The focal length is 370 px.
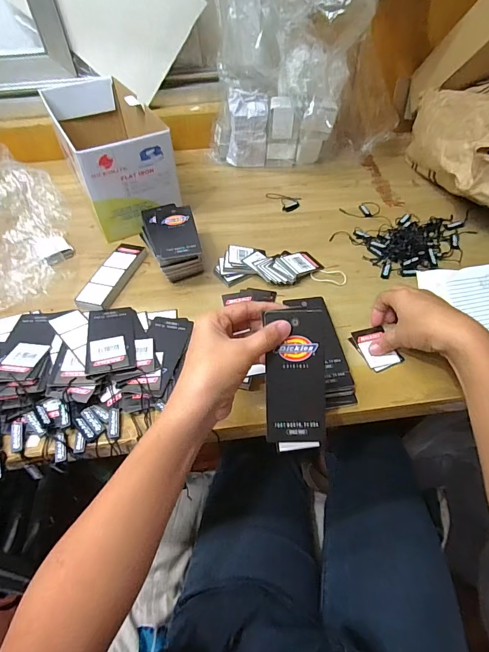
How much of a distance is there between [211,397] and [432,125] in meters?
0.559

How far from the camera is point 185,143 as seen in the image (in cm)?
72.5

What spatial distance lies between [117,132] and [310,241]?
44.6cm

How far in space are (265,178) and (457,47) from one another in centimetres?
35.6

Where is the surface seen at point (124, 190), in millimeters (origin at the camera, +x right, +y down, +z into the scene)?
(-165, -185, 502)

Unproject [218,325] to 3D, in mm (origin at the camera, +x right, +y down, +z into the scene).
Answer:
(-20, 0, 289)

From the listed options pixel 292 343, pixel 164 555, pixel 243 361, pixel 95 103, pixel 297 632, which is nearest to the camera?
pixel 243 361

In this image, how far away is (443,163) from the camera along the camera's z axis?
0.526 meters

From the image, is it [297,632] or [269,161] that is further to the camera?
[269,161]

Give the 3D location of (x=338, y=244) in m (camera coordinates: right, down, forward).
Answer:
(0.135, -0.116, 0.525)

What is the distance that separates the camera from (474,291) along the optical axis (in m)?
0.431

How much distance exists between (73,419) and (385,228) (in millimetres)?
475

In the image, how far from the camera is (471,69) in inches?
22.51

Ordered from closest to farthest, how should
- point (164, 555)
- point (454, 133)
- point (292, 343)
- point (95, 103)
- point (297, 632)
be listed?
point (292, 343) < point (297, 632) < point (164, 555) < point (454, 133) < point (95, 103)

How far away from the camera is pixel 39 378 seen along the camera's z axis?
1.187ft

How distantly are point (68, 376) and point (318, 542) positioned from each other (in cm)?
40.5

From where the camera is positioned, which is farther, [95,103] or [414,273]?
[95,103]

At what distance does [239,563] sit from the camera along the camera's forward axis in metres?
0.425

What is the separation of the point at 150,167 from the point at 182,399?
37.1 cm

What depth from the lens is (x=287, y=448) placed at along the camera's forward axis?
1.023ft

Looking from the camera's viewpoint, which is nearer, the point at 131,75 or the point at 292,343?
the point at 292,343

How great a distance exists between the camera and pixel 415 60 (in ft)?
2.214

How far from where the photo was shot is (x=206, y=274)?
0.491 metres
